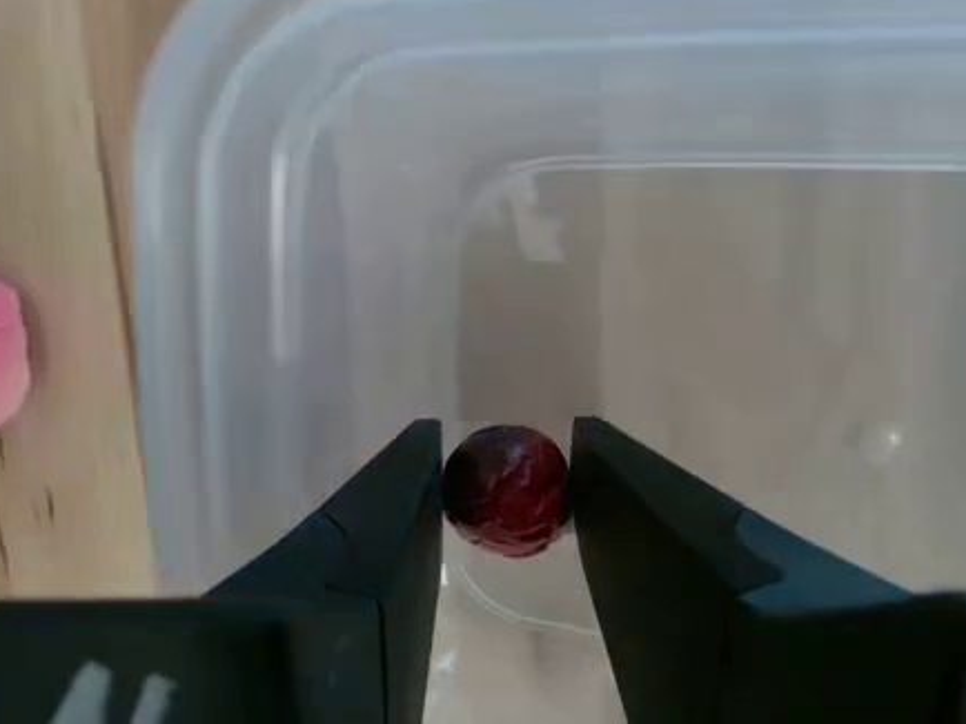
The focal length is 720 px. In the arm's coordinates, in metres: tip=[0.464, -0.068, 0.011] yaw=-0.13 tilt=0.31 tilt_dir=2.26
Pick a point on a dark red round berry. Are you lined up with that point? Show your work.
Dark red round berry: at (504, 475)
Spot straight below the gripper: (508, 452)
Gap right in the picture ≈ 0.001 m
Gap up in the picture ≈ 0.000 m
Picture right, in the arm's axes = (cos(yaw), sin(yaw)) = (cos(-0.13), sin(-0.13)) = (0.992, -0.130)
Picture up, in the arm's axes = (-sin(yaw), cos(yaw)) = (0.130, 0.992)
Move = gap right * picture right + gap up * picture up = 0.001 * (0.992, -0.130) + 0.000 * (0.130, 0.992) = (0.001, 0.000) m
New position = tip + move = (0.464, -0.068) + (0.001, 0.000) = (0.465, -0.068) m
Distance to move = sqrt(0.001^2 + 0.000^2) = 0.001 m
Lined up (within 0.02 m)? 0.001 < 0.02, so yes
